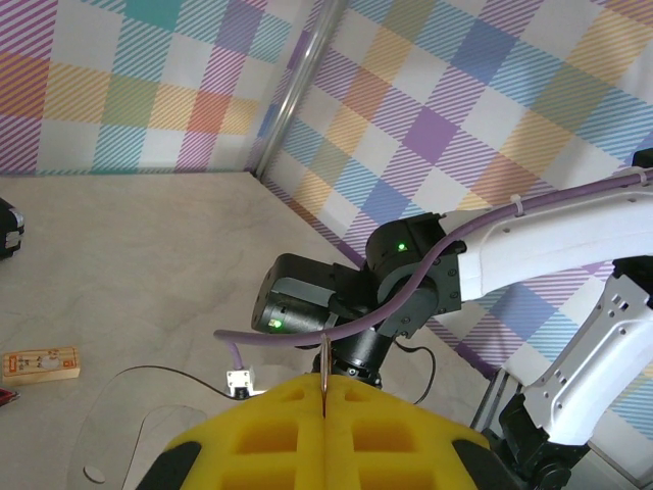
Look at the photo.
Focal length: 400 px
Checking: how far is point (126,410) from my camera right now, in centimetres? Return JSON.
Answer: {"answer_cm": 38.8}
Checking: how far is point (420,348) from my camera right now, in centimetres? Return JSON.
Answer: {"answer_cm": 72.5}
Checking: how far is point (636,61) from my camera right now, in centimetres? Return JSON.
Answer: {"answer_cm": 62.6}
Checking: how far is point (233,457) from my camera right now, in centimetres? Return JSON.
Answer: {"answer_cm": 6.1}
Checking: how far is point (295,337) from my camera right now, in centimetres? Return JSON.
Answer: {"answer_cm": 31.1}
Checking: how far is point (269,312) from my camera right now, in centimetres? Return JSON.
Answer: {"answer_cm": 32.0}
